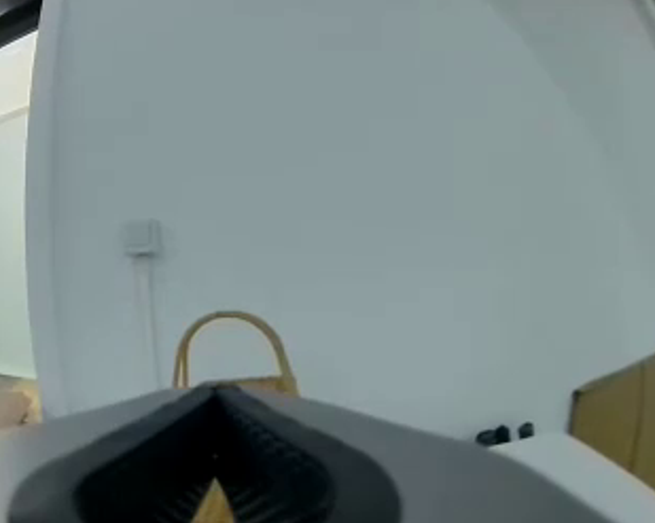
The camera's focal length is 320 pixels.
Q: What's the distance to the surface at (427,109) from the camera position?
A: 75.4 cm.
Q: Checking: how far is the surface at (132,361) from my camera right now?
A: 67.0 cm.
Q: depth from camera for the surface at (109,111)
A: 65.3 cm.
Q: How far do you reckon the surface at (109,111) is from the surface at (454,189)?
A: 90.3 cm.
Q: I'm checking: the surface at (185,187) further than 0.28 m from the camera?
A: Yes.
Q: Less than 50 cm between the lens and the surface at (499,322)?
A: No.
